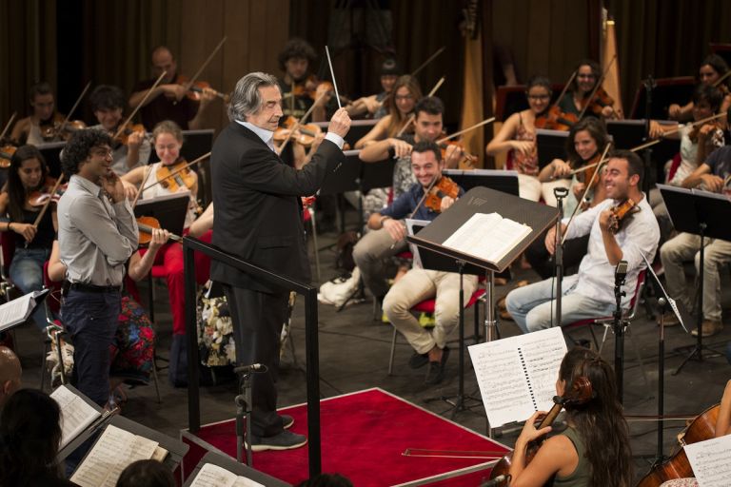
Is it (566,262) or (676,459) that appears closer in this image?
(676,459)

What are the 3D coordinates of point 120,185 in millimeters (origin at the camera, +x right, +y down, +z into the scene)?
(-1021, -240, 8809)

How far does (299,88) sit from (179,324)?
5.73m

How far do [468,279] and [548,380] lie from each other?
9.82 ft

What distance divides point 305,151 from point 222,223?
685cm

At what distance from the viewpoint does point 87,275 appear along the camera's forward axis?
28.0ft

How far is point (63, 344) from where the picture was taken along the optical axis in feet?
30.4

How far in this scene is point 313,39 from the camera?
19.3 meters

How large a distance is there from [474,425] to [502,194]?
1439 mm

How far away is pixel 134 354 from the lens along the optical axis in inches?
372

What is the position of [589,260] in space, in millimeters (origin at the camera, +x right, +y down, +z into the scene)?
(1061, 79, 10012)

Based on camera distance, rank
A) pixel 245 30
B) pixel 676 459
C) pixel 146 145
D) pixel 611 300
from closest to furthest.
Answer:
pixel 676 459 → pixel 611 300 → pixel 146 145 → pixel 245 30

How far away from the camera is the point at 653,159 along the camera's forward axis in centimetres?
1521

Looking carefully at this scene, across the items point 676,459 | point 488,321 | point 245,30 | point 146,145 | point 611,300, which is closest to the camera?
point 676,459

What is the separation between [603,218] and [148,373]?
2186 millimetres

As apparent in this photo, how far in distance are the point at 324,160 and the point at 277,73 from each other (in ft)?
36.3

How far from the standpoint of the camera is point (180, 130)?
12260 mm

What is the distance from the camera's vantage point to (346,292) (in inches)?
514

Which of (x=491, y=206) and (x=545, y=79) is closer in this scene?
(x=491, y=206)

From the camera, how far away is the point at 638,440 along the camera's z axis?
9.07m

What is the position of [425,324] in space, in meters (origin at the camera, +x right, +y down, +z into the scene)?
(0.34, 0.46, 11.90)

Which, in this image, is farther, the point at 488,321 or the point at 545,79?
the point at 545,79

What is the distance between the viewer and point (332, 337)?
12.0 m
